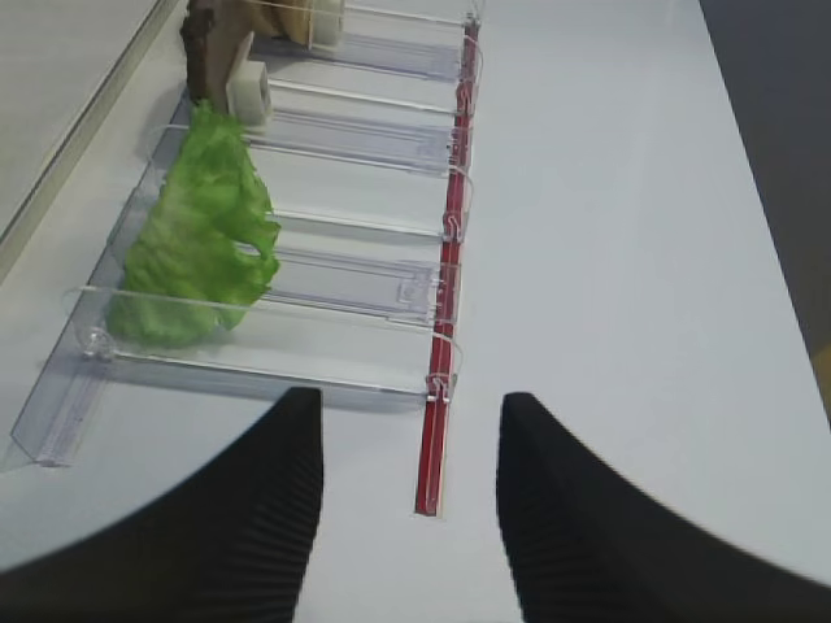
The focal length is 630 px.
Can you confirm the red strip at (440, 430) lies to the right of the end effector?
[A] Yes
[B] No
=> A
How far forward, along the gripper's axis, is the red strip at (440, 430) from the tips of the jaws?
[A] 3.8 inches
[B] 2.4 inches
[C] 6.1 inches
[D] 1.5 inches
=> C
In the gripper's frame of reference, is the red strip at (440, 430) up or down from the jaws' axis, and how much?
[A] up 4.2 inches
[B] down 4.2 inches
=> B
